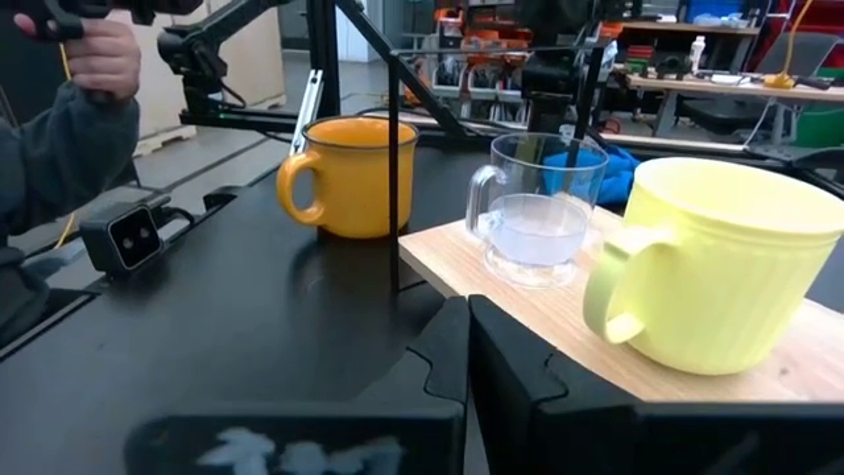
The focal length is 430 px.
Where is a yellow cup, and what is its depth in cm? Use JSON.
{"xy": [710, 263], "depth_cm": 17.5}
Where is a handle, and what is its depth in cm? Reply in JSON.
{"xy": [620, 327], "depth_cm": 19.8}
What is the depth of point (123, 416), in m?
0.236
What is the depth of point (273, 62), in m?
3.361
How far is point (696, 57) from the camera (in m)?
2.097
